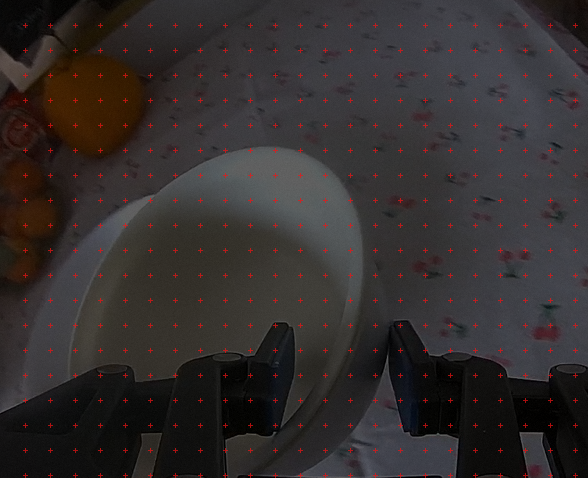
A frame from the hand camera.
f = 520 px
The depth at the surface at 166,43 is 499 millimeters.
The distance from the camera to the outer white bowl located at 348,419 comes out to 119 millimeters.
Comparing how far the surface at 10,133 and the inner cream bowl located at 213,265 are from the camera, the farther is the surface at 10,133.
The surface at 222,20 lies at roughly 491 millimeters from the camera.
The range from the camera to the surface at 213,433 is 72 millimeters.
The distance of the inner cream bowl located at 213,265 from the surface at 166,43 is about 397 millimeters.
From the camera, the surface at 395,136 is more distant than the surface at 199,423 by 233 millimeters.
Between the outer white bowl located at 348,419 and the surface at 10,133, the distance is 482 millimeters.
